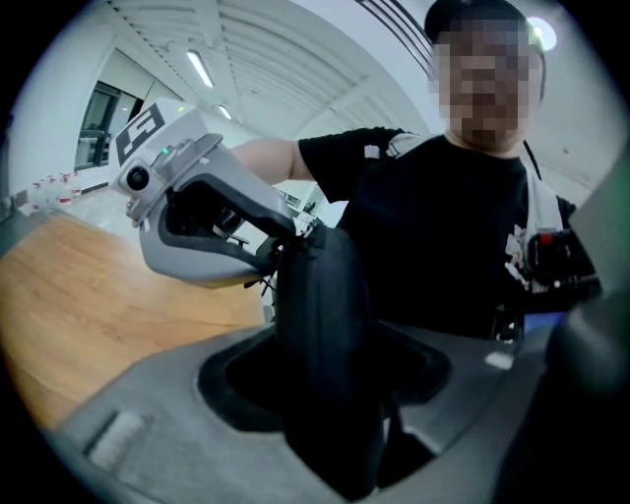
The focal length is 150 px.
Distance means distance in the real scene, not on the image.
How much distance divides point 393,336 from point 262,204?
0.105 metres

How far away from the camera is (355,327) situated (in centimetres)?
8.2

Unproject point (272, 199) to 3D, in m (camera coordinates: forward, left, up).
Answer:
(0.075, 0.027, 0.027)

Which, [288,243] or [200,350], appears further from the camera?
[288,243]

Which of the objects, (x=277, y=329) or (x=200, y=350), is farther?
(x=277, y=329)

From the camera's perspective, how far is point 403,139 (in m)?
0.228

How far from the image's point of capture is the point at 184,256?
63mm

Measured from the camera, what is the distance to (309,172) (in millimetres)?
313

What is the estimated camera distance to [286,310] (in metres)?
0.084

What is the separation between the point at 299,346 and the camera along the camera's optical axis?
74 millimetres

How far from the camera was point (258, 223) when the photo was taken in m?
0.075

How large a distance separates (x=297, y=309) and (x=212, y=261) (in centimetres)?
5.3

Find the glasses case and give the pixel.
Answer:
(324, 335)

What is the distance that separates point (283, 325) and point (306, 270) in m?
0.037

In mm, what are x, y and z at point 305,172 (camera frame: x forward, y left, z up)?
(315, 39, 176)

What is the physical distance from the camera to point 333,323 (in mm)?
78

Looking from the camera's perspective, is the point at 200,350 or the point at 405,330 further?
the point at 405,330

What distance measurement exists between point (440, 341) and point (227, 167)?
16.6 centimetres
